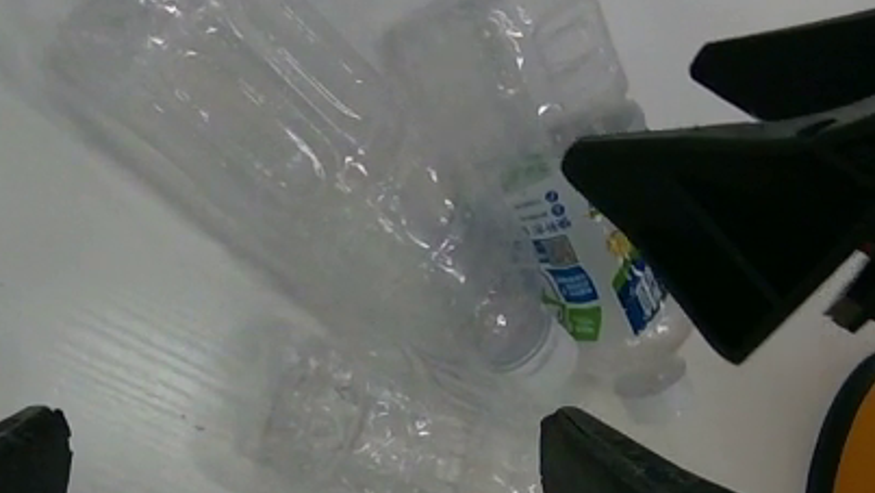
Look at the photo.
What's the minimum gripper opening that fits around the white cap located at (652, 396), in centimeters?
~3.0 centimeters.
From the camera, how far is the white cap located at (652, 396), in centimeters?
~35.4 centimeters.
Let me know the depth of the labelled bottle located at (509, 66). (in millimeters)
~288 millimeters.
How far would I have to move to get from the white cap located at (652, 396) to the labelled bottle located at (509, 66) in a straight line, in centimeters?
~15.3 centimeters.
